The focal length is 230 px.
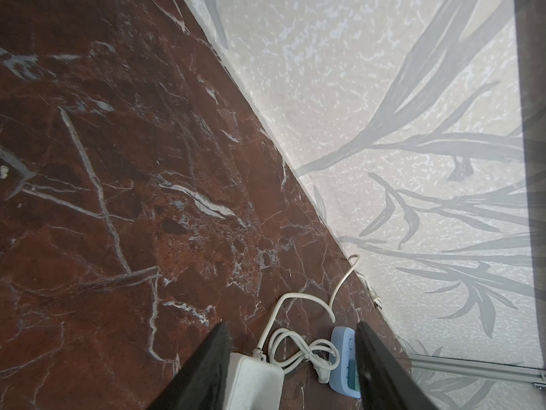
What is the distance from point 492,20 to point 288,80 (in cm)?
27.3

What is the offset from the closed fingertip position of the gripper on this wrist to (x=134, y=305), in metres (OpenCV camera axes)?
(-0.129, 0.033, 0.122)

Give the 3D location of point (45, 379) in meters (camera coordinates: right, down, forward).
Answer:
(-0.153, 0.110, 0.171)

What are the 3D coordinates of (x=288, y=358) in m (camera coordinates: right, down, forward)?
(0.025, 0.211, 0.339)

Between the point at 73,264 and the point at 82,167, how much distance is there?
0.247 ft

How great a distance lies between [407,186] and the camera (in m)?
0.421

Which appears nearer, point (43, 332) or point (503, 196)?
point (43, 332)

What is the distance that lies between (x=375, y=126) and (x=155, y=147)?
0.331 metres

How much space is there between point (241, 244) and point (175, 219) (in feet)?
0.311

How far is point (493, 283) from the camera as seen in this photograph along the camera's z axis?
0.486 meters

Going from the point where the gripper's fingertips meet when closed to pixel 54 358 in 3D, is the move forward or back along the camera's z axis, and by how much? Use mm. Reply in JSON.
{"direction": "forward", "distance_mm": 81}

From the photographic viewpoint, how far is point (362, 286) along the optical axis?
0.588m

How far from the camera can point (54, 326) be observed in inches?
7.03

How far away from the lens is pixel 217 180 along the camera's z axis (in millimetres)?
313

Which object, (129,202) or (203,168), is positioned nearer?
(129,202)

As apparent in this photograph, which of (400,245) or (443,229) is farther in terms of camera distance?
(400,245)

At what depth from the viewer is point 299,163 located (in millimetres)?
481

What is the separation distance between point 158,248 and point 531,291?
735 mm

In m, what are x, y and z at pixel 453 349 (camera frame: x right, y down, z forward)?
(0.591, 0.438, 0.699)

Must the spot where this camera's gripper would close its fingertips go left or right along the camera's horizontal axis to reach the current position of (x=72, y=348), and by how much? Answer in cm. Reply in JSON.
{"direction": "left", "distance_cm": 15.4}

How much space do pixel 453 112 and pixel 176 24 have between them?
0.411m

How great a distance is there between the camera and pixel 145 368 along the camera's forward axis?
0.212 meters

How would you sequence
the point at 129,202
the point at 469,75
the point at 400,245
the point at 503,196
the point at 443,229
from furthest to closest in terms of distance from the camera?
the point at 400,245
the point at 443,229
the point at 503,196
the point at 469,75
the point at 129,202

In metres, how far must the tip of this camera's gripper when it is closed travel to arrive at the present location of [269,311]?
0.254

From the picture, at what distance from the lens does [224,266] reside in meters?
0.292

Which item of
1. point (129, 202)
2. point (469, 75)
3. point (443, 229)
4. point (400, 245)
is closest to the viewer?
point (129, 202)

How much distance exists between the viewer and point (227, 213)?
313 millimetres
